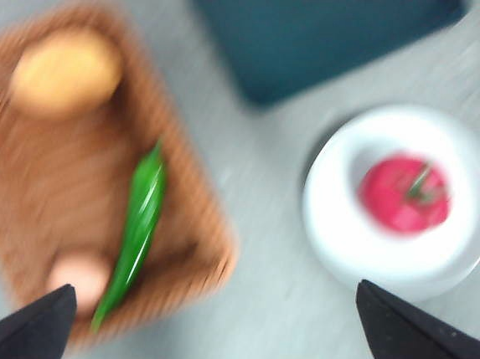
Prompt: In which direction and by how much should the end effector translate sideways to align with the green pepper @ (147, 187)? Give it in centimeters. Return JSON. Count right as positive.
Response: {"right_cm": -6.7}

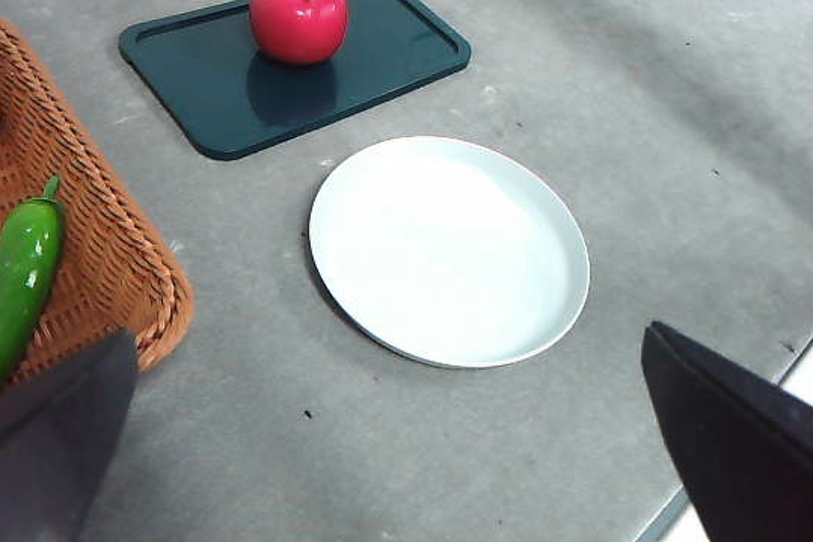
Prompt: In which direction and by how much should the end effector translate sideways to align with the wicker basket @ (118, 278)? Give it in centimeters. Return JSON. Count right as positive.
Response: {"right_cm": -14.7}

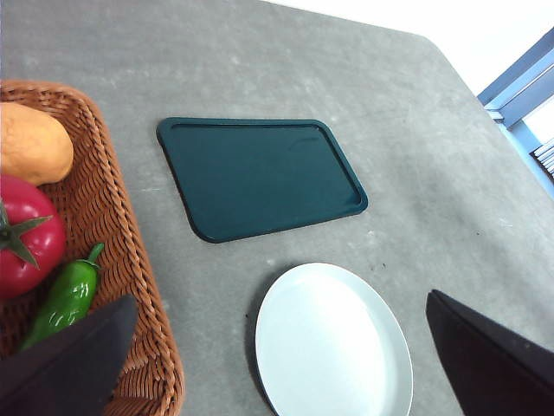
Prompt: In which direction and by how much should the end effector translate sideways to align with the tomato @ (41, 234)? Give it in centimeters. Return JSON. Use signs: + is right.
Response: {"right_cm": -16.3}

